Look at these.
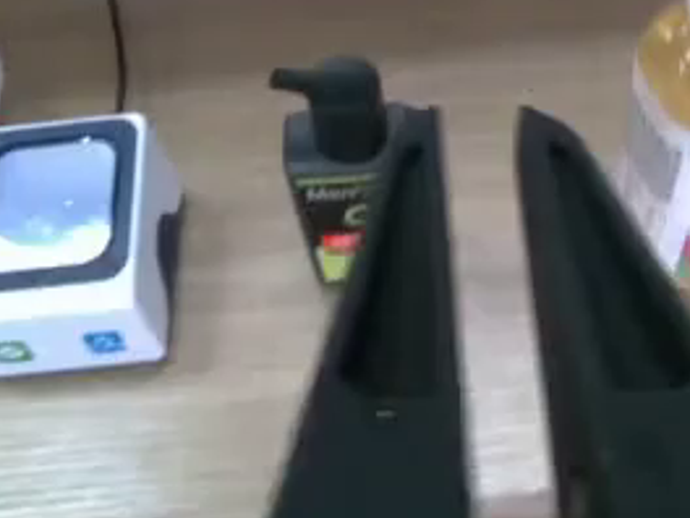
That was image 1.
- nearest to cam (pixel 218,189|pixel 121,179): Pixel 121,179.
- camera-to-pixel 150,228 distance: 43 cm.
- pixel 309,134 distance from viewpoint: 36 cm.
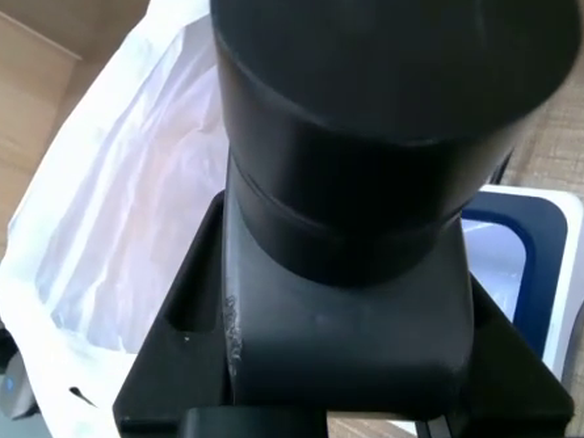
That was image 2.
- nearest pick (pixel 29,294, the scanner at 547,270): The scanner at 547,270.
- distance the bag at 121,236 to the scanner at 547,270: 31 cm.
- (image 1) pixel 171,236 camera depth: 46 cm.
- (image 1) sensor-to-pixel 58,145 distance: 44 cm.
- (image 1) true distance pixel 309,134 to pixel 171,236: 13 cm.
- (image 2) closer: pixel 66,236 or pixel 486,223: Pixel 486,223.
